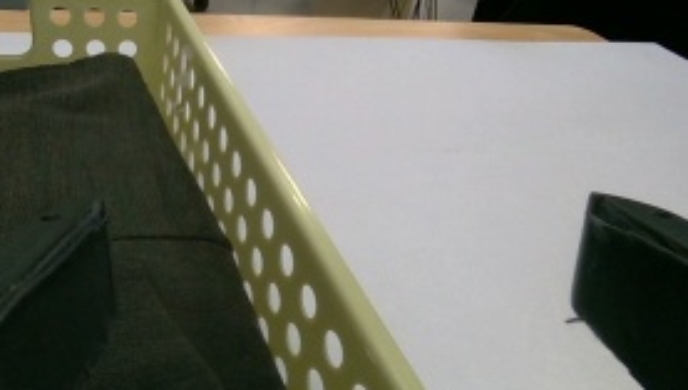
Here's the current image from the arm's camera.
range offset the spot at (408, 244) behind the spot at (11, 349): 220 mm
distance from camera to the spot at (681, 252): 78 mm
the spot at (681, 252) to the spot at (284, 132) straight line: 272 mm
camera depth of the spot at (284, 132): 334 mm
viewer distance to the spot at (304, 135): 337 mm
